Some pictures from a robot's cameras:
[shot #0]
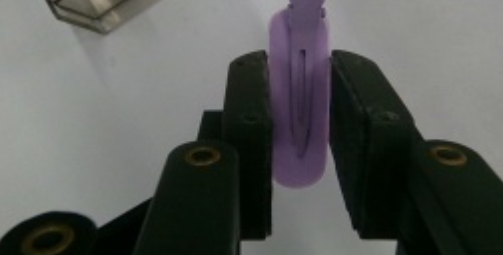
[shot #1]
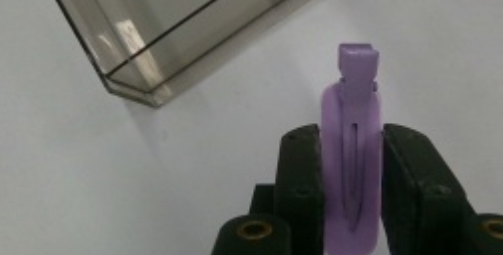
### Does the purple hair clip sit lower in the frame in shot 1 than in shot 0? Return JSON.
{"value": "yes"}

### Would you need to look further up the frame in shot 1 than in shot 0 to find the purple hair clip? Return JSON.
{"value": "no"}

